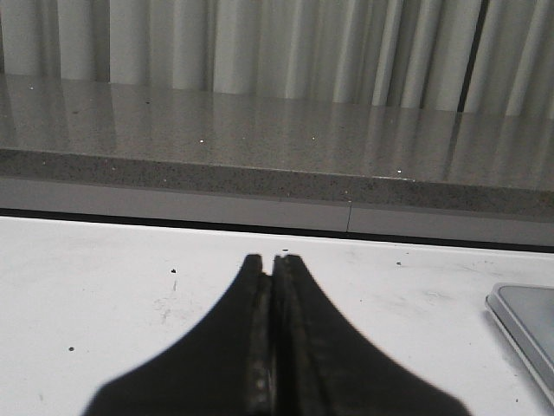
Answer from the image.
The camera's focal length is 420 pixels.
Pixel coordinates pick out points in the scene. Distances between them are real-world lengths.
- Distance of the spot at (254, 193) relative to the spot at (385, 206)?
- Approx. 0.181m
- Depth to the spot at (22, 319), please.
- Approx. 0.393m
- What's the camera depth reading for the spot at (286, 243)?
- Approx. 0.572m
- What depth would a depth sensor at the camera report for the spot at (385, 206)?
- Approx. 0.586m
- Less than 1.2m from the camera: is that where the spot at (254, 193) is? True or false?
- True
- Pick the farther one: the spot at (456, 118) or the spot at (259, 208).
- The spot at (456, 118)
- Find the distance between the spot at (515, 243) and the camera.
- Approx. 0.606m
